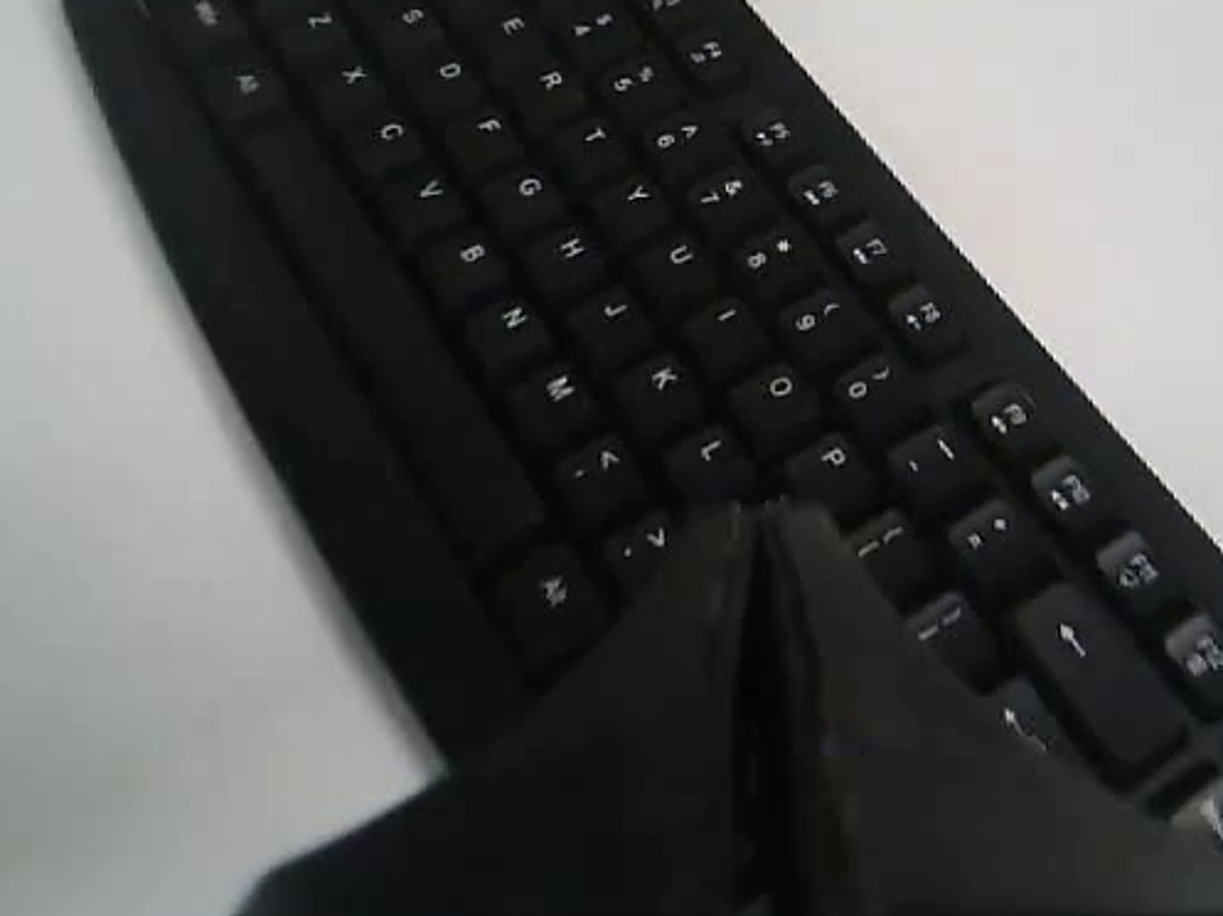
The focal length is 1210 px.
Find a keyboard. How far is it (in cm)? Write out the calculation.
Pixel: (547, 269)
Edges: (447, 754), (988, 289)
Size in the image = sqrt((988 - 447)^2 + (754 - 289)^2) = 713 px
Real size ≈ 14.0 cm
Distance = focal length * real size / size in the image = 1210 * 14.0 / 713 = 23.8 cm
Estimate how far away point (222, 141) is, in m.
0.270
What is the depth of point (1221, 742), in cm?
20.8
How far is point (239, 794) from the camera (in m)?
0.216
